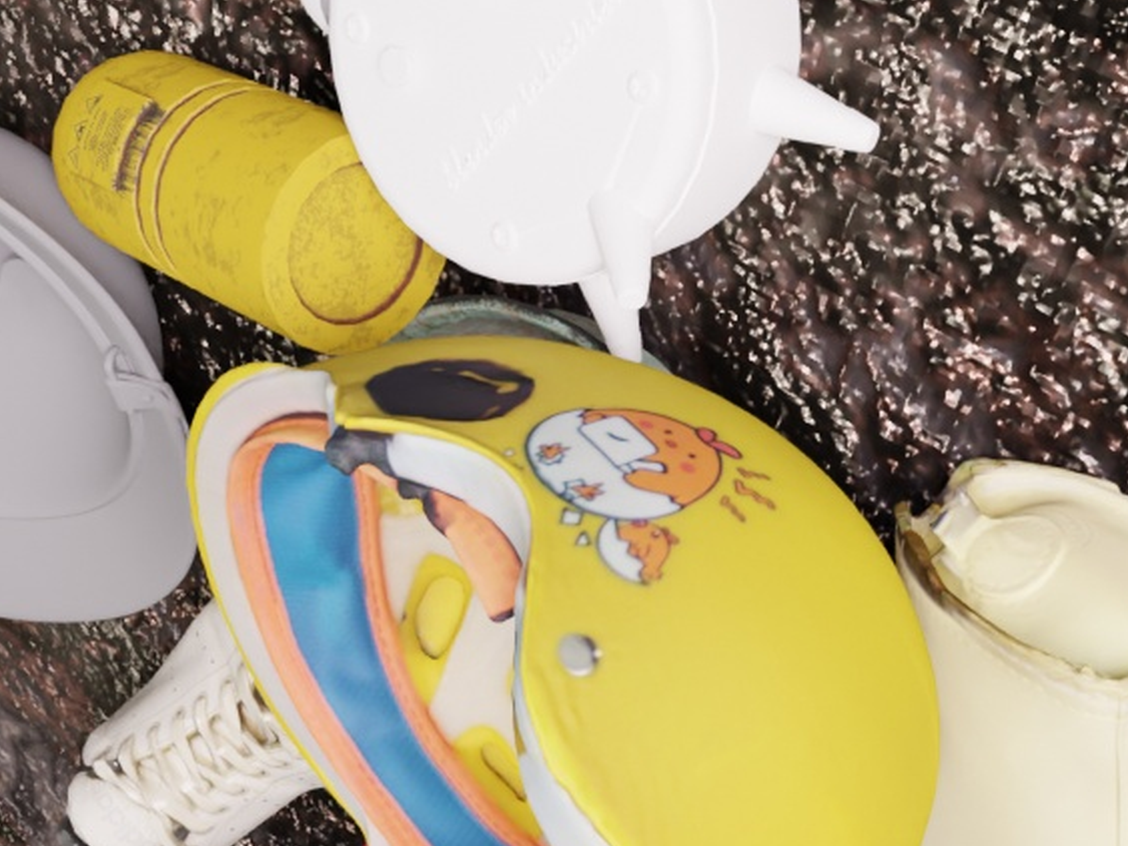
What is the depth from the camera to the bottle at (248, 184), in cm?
60.1
